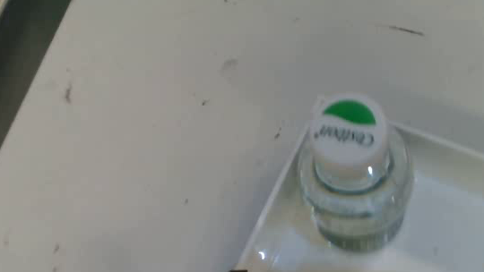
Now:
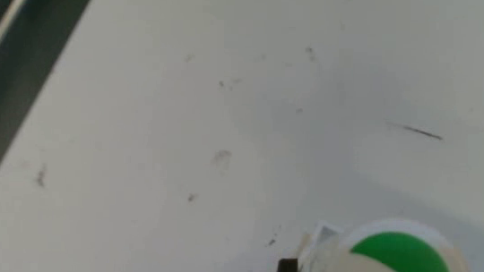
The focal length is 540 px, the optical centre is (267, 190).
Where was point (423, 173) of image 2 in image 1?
[408, 66]
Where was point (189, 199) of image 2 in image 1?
[202, 104]
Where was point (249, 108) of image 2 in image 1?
[251, 20]
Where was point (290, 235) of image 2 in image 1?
[293, 128]
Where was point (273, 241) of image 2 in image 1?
[278, 134]
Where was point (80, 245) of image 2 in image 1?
[108, 150]
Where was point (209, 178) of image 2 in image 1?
[218, 85]
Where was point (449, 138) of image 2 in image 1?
[430, 34]
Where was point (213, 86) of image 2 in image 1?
[217, 2]
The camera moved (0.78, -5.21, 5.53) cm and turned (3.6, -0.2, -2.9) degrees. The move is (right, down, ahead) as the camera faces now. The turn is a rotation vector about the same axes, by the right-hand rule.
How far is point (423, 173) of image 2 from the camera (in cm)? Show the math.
In image 1: (408, 66)
Lens distortion: small
Without the rotation = (408, 66) rotated by (-3.6, 0.2, 2.9) degrees = (414, 108)
Parallax in y = 108 - 173 = -65 px
Pixels from centre = 108 - 190 = -82 px
Depth = (focal length × move down - pixels from centre × move ahead) / parallax = (540 × (-5.21) - (-82) × 5.53) / (-65) = (-2813.4 - (-453.46)) / (-65) = -2359.94 / (-65) = 36.3 cm
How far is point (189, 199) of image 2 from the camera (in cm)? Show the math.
In image 1: (202, 104)
Lens distortion: small
Without the rotation = (202, 104) rotated by (-3.6, 0.2, 2.9) degrees = (208, 135)
Parallax in y = 135 - 199 = -64 px
Pixels from centre = 135 - 190 = -55 px
Depth = (focal length × move down - pixels from centre × move ahead) / parallax = (540 × (-5.21) - (-55) × 5.53) / (-64) = (-2813.4 - (-304.15)) / (-64) = -2509.25 / (-64) = 39.2 cm
